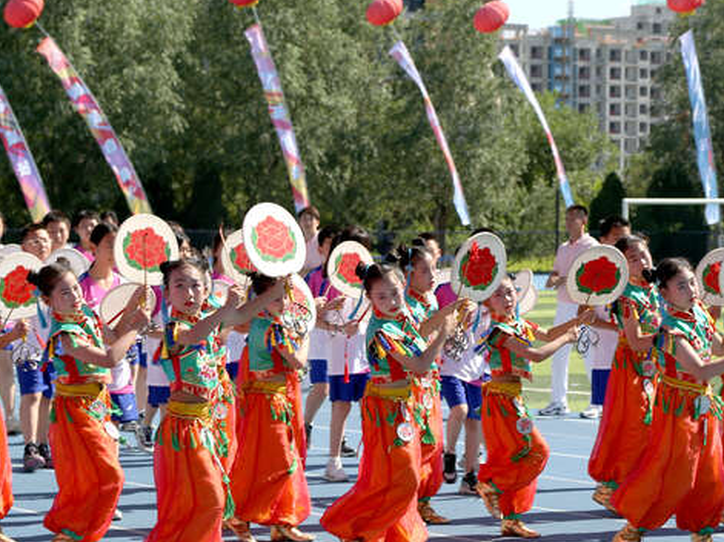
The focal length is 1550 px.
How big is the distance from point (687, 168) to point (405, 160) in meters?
10.1

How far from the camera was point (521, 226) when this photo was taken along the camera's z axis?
5262cm

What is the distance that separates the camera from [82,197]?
133 feet

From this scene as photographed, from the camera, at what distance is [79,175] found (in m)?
40.1

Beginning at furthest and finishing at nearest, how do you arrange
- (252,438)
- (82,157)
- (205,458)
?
(82,157)
(252,438)
(205,458)

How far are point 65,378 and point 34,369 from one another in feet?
10.4

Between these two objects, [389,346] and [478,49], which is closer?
[389,346]

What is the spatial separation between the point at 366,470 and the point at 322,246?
3778mm

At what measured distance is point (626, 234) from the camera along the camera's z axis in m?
11.9

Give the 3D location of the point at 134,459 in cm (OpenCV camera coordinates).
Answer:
(-181, 151, 1235)

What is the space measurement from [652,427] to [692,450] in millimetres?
249

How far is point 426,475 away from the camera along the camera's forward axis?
894 cm

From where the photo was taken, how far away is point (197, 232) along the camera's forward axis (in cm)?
3884

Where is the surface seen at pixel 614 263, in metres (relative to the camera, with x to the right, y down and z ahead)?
(1.47, -0.04, 8.99)

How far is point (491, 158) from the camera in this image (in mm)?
44161

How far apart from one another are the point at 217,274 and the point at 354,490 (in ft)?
10.6

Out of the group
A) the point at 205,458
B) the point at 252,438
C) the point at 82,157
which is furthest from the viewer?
the point at 82,157

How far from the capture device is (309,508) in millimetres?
9153

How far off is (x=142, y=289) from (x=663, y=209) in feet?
125

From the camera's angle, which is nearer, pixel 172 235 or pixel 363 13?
pixel 172 235

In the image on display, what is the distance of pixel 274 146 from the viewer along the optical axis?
4207cm

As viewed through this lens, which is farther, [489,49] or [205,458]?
[489,49]

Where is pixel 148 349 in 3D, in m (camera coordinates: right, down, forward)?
(-1.71, 0.63, 12.43)
